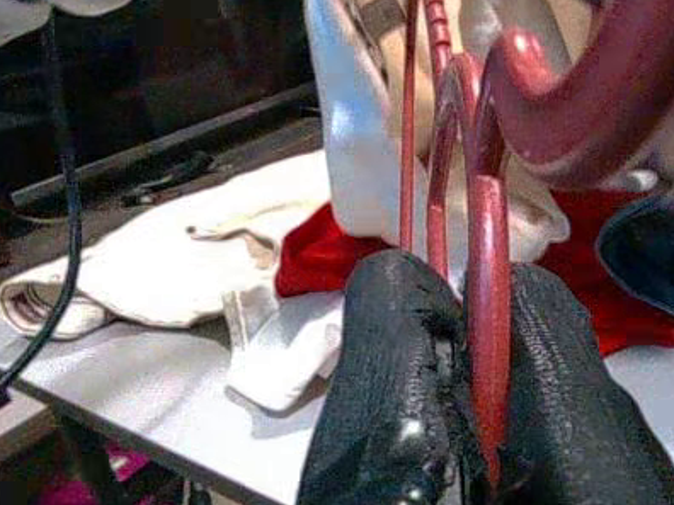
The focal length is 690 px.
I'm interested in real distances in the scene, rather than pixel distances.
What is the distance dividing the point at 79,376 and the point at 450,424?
43.4 centimetres

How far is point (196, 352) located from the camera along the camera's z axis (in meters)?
0.44

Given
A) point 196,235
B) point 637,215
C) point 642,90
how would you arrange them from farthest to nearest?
1. point 196,235
2. point 637,215
3. point 642,90

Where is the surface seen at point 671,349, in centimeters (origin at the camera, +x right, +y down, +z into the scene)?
(16.2, 4.7, 32.0)

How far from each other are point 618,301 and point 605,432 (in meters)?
0.32

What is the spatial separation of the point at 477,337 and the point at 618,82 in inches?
1.15

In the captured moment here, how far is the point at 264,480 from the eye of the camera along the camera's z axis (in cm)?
31.3

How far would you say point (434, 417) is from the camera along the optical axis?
0.06 metres

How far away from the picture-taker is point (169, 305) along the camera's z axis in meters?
0.49

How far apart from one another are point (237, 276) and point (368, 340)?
0.44 metres

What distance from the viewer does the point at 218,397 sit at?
0.38 meters

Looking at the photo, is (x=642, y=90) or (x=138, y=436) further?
(x=138, y=436)

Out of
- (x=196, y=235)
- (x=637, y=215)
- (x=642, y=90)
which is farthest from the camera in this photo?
(x=196, y=235)

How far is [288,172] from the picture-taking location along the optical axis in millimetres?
607

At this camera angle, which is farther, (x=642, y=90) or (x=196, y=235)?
(x=196, y=235)

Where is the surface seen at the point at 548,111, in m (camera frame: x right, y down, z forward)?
(0.019, -0.013, 0.061)

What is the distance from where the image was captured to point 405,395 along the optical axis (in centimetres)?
6.2

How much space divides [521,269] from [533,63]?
2.6 cm

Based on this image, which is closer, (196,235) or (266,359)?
(266,359)

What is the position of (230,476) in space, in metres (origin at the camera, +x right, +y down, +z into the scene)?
(-0.048, 0.102, 0.325)

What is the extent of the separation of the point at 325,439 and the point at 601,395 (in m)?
0.03

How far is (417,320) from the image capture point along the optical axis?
72 mm

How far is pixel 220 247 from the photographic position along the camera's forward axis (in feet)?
1.79
